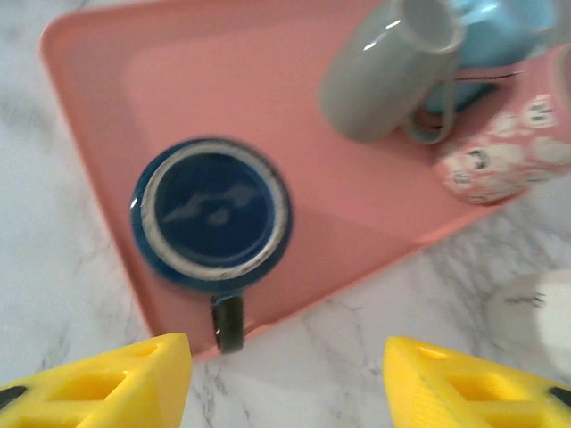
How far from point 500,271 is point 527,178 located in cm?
9.8

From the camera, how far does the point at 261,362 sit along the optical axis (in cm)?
24.6

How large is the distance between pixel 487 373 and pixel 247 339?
0.188m

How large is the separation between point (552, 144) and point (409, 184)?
0.107m

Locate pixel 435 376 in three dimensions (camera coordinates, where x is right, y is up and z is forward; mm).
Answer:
(29, -31, 67)

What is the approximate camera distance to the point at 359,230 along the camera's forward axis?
28.8 centimetres

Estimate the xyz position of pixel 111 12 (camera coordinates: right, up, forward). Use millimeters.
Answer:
(-134, 157, 268)

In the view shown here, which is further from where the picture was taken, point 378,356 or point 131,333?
point 378,356

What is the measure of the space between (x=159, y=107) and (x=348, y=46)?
0.149m

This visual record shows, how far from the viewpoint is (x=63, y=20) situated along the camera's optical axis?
0.833ft

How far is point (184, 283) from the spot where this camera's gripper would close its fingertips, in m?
0.087

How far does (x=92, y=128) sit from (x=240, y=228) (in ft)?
0.506

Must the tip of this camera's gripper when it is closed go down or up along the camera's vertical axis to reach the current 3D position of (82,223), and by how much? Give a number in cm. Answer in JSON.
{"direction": "up", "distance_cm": 3.2}

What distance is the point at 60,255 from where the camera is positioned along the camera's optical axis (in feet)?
0.749

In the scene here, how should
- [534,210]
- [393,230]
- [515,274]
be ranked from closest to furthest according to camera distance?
[393,230], [515,274], [534,210]

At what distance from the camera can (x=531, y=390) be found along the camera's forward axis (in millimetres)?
62

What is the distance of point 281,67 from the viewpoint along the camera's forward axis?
30.7cm

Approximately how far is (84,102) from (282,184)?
0.173 meters

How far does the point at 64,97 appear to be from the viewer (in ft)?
0.815

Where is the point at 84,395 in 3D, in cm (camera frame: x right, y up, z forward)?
(-4.1, -3.6, 7.0)

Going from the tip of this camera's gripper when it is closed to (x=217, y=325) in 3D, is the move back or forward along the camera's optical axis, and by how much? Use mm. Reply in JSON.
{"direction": "forward", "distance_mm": 101}

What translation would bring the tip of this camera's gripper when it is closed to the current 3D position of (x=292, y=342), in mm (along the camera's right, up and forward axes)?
(4, -56, 162)

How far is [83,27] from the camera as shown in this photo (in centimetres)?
26.3

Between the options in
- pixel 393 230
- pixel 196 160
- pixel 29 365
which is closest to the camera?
pixel 196 160

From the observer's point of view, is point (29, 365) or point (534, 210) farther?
point (534, 210)

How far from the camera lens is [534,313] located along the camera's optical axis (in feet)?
0.815

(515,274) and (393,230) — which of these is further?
(515,274)
